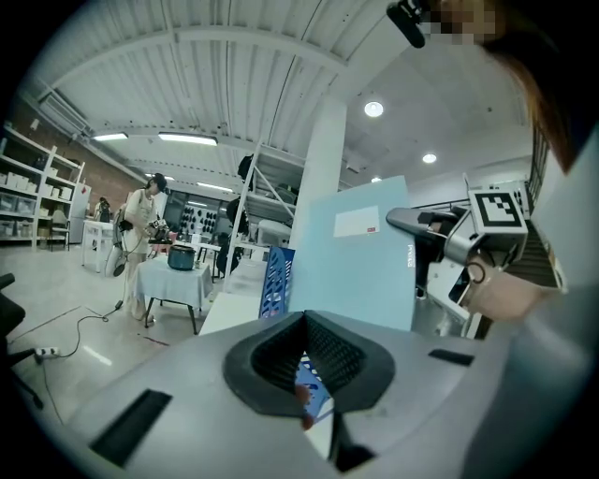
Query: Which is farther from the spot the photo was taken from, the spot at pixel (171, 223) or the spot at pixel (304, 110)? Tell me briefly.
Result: Looks like the spot at pixel (171, 223).
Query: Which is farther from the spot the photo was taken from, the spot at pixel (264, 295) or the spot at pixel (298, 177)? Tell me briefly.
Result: Looks like the spot at pixel (298, 177).
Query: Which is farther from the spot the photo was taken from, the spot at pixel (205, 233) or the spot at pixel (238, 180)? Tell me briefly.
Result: Looks like the spot at pixel (205, 233).
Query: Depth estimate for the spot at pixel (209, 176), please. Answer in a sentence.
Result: That's 394 cm.
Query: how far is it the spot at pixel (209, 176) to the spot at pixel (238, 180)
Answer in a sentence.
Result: It's about 102 cm.
